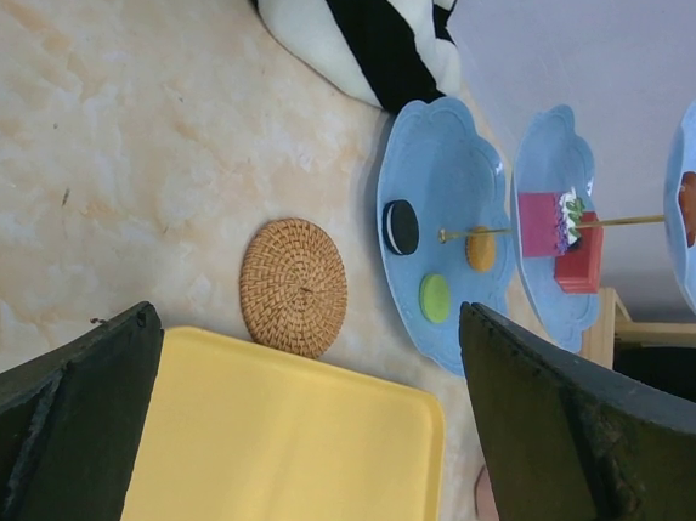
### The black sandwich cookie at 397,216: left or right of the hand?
Right.

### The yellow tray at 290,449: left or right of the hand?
Left.

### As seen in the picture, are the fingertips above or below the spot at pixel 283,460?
Above.

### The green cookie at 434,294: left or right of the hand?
Right.

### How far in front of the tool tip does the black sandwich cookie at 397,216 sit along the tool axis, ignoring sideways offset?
217 mm.

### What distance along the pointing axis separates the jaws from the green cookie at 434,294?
191 mm.

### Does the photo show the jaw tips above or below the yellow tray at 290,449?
Above.

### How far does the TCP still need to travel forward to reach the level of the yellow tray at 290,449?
34 mm.

